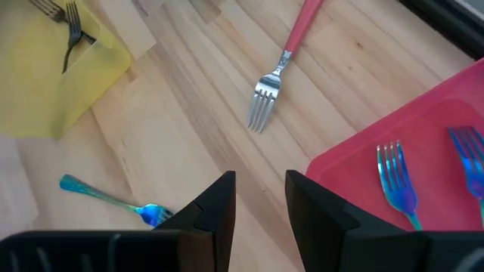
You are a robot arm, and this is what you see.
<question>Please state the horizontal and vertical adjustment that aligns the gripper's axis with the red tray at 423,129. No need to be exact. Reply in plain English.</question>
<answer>The alignment correction needed for the red tray at 423,129 in the tool frame is 17 centimeters right and 2 centimeters down.</answer>
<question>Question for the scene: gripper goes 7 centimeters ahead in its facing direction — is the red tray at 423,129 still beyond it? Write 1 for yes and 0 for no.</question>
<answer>1</answer>
